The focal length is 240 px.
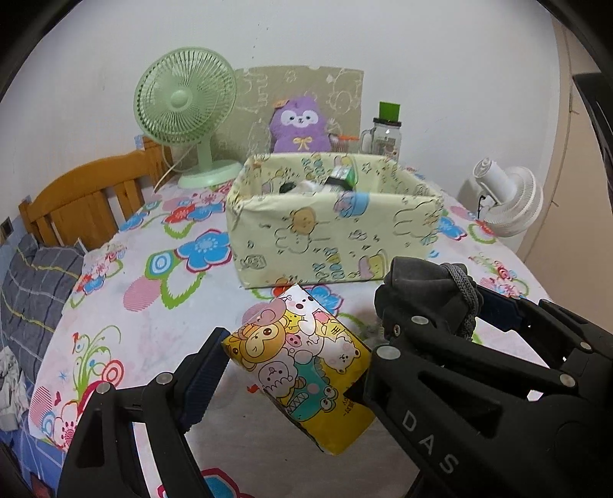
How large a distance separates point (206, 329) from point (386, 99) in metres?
0.72

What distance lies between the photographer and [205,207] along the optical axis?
15.11 inches

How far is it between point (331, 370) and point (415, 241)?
6.59 inches

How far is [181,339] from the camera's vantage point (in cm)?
18.6

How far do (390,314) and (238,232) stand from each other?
13.5cm

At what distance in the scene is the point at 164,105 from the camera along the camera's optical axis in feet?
0.98

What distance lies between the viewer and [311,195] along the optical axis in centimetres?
17.3

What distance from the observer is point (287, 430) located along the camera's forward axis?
0.13 meters

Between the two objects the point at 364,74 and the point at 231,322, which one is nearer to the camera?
the point at 231,322

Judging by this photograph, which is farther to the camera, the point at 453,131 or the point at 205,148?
the point at 453,131

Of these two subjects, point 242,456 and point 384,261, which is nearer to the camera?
point 242,456

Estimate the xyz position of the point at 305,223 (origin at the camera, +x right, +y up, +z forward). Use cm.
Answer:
(-0.3, 3.5, 18.4)

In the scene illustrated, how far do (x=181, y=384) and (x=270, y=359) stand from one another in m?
0.04

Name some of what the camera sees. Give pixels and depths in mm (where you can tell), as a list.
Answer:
- beige printed board (338, 102): 537 mm
- purple plush toy (299, 123): 482 mm
- tissue pack (307, 364): 92 mm
- white fan (506, 199): 564 mm
- glass mug jar (385, 142)
- flowered tablecloth (153, 337): 184 mm

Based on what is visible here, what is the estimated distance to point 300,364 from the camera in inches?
3.60

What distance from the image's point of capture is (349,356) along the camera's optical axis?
0.319 ft

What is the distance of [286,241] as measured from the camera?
19.5 centimetres

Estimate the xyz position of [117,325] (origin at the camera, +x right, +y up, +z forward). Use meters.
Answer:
(-0.207, -0.063, 0.187)
